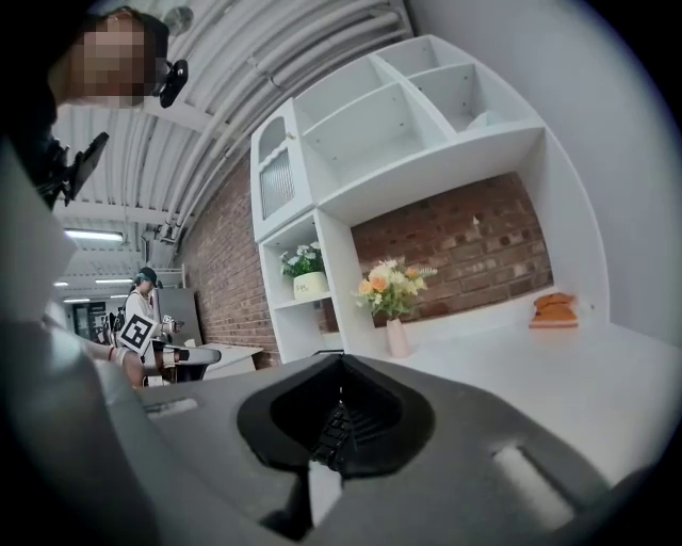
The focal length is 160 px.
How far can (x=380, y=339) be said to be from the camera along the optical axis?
0.583 m

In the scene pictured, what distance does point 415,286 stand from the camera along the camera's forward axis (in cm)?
43.2

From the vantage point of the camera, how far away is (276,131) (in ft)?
1.809

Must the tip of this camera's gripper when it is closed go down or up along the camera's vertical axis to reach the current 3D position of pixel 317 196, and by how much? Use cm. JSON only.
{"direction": "up", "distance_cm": 28.8}

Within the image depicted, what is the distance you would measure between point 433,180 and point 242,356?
137.2 cm

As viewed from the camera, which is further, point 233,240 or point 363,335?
point 233,240

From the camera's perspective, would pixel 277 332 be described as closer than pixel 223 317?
Yes

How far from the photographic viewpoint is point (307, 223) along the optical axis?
19.62 inches

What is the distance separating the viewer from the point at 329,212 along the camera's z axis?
50.4 centimetres

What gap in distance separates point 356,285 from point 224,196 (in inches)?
72.67

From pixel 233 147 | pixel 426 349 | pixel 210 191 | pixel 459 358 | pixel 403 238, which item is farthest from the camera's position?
pixel 210 191

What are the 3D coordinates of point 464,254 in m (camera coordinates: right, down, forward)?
(0.461, -0.074, 0.532)

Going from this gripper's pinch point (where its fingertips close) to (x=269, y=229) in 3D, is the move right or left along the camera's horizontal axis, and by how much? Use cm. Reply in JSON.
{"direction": "left", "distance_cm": 25.9}

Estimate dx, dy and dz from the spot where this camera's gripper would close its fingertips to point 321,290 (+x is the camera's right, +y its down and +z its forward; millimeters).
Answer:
(-66, 2, 412)

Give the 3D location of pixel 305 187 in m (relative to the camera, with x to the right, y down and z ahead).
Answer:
(-0.116, -0.262, 0.446)

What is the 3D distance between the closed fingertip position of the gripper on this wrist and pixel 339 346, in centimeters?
60.7

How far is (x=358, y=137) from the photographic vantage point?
0.540 metres

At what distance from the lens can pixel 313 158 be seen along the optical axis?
1.708 ft

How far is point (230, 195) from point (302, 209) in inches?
59.20

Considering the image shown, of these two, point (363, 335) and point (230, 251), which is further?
point (230, 251)

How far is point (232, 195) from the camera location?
1335 millimetres

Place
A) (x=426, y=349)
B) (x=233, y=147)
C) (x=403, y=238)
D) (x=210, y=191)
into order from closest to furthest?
(x=426, y=349) → (x=403, y=238) → (x=233, y=147) → (x=210, y=191)

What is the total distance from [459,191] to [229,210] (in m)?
1.831

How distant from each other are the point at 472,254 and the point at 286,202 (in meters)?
0.703

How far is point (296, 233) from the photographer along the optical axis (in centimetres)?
54.8

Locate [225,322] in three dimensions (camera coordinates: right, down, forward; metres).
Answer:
(-1.182, 0.489, 1.361)

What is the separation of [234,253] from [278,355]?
0.947m
